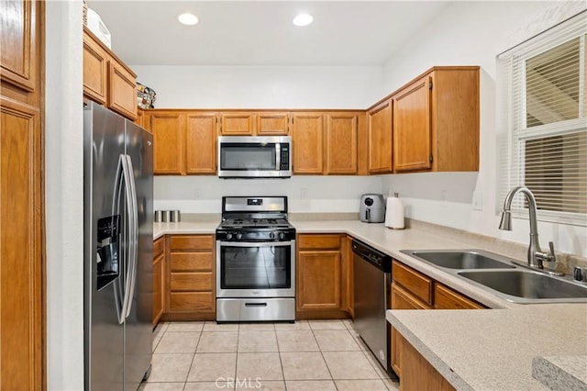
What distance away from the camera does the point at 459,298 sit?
1.49 m

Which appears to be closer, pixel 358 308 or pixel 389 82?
pixel 358 308

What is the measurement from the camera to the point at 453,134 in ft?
7.36

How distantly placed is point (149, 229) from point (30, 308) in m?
1.12

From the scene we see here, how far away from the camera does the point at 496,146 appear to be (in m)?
2.15

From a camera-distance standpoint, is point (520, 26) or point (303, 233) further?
point (303, 233)

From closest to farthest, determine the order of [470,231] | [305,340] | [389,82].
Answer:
[470,231] → [305,340] → [389,82]

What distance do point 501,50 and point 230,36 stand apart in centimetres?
220

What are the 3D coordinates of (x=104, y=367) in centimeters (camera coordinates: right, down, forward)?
(-89, 81, 158)

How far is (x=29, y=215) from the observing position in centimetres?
115

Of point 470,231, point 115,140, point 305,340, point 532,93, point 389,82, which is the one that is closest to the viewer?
point 115,140

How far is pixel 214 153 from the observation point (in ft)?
11.7

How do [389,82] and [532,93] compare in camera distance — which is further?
[389,82]

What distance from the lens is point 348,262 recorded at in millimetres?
3230

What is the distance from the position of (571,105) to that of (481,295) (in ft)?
3.80

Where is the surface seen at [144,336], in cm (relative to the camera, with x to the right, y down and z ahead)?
(-96, 91, 217)

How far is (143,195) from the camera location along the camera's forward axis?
2.12 metres

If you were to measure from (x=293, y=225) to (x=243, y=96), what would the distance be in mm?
1605

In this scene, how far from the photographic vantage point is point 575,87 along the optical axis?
66.2 inches

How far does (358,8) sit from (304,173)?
5.40 ft

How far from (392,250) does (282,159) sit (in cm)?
171

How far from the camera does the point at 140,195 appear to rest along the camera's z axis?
6.75ft

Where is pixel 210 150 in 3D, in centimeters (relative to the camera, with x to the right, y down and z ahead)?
(-89, -48, 358)
